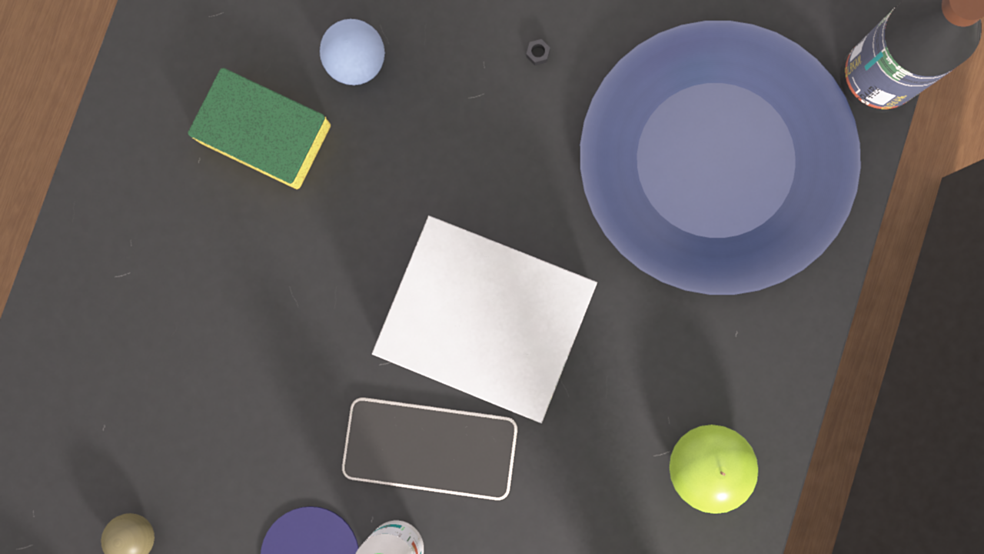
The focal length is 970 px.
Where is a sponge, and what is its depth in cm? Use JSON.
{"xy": [260, 128], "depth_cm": 85.6}
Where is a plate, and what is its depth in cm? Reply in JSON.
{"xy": [719, 157], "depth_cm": 86.7}
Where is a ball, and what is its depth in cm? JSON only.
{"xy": [127, 535], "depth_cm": 81.7}
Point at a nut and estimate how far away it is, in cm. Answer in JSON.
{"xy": [538, 45], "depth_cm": 87.9}
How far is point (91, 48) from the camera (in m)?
1.723
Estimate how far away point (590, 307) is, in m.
0.863
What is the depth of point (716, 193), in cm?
86.4
